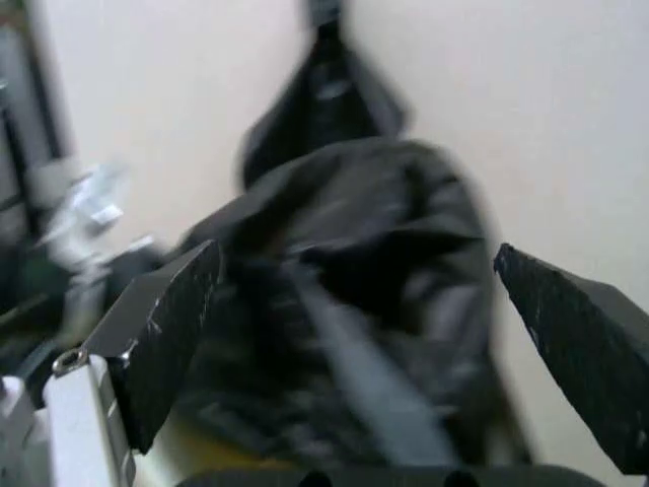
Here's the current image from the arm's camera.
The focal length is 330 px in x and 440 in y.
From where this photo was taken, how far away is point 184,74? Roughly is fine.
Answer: Depth: 0.56 m.
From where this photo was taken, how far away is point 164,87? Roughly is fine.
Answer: Depth: 0.58 m.
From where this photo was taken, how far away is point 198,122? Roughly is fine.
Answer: Depth: 0.57 m.
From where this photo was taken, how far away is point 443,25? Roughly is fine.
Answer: Depth: 0.40 m.
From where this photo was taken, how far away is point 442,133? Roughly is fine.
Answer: Depth: 0.42 m.
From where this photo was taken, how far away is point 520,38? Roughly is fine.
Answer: Depth: 0.37 m.
